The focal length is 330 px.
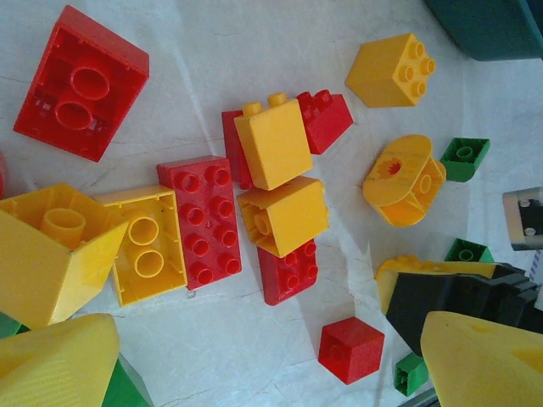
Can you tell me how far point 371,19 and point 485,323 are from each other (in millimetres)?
217

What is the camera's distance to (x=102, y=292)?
0.162 m

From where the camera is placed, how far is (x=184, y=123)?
0.556 feet

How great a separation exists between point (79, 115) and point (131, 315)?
0.103 metres

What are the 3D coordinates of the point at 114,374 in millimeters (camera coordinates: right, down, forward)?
(-72, 80, 155)

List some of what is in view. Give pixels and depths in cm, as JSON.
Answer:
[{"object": "small red brick", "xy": [349, 349], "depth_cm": 24.0}]

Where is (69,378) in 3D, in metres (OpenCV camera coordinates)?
(-0.043, 0.038, 0.072)

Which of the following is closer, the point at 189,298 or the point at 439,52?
the point at 189,298

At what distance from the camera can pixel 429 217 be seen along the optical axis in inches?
12.76

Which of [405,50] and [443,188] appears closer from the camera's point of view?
[405,50]

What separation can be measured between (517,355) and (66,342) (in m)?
0.095

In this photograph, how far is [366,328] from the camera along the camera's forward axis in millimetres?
266

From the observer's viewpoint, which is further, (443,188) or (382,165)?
(443,188)

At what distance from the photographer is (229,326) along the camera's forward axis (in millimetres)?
211

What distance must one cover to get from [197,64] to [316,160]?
3.91 inches

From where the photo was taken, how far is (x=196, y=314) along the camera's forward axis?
0.195 meters

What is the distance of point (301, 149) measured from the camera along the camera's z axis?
0.176m

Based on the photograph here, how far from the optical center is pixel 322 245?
245mm
